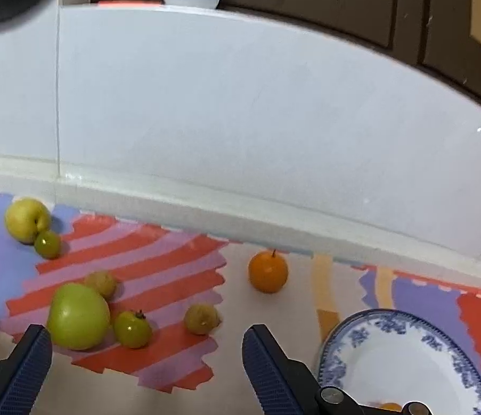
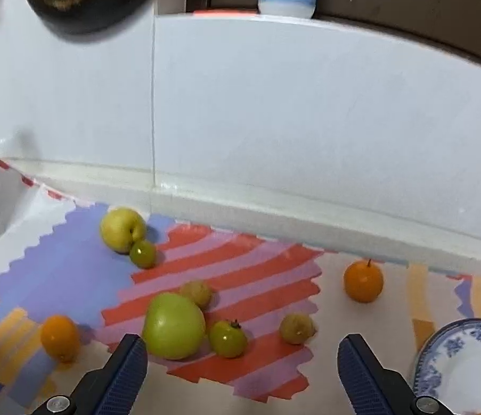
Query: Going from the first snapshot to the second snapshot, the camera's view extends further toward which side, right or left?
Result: Left
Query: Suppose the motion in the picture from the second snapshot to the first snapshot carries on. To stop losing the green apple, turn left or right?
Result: Left
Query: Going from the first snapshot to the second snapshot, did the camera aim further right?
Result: No
